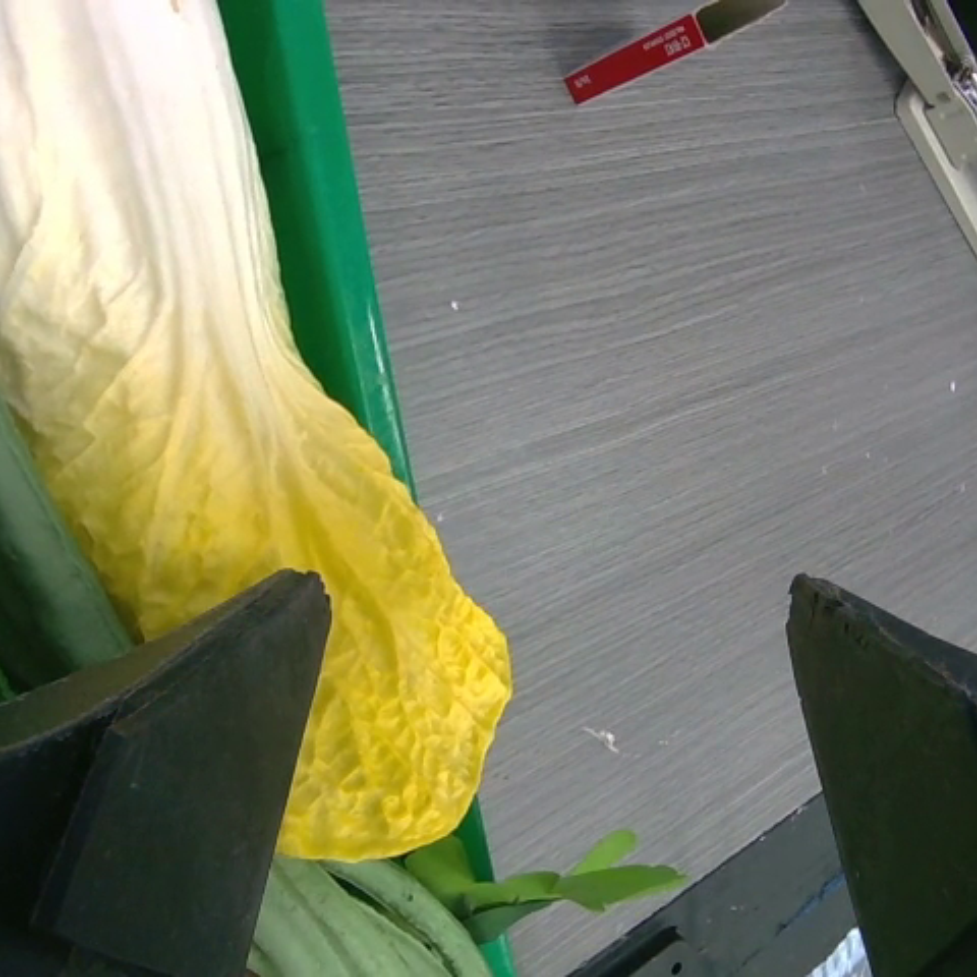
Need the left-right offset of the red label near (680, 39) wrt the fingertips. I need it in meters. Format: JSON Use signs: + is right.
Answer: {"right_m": 0.037}
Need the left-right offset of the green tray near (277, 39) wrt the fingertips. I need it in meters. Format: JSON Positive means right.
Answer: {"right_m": -0.061}
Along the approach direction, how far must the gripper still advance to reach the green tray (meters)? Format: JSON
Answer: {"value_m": 0.108}
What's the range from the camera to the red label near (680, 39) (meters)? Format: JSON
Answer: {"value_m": 0.237}
